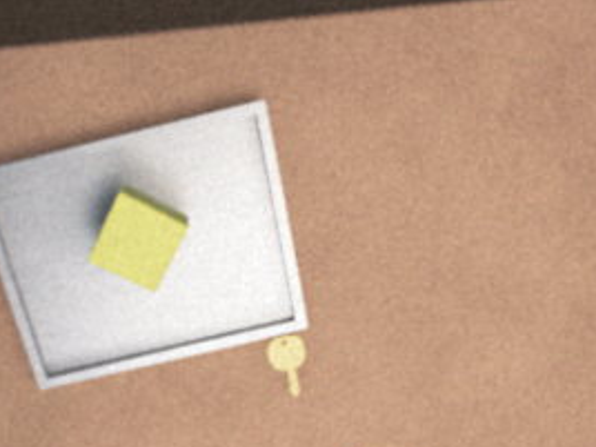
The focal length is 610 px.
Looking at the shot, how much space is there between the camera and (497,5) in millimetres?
381

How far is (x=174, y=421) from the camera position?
38.3 centimetres

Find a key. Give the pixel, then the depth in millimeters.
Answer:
[287,356], 388 millimeters

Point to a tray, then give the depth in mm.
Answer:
(207, 279), 369 mm

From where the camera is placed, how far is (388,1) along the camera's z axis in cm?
127.8

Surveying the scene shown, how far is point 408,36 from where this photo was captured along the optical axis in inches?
14.71

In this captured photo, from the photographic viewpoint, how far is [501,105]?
0.39 meters

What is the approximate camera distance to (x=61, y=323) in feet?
1.16

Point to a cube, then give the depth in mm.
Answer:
(138, 239), 315 mm

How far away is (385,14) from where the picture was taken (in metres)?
0.37

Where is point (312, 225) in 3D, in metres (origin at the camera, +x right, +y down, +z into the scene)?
(0.006, 0.004, 0.380)

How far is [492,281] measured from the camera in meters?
0.41
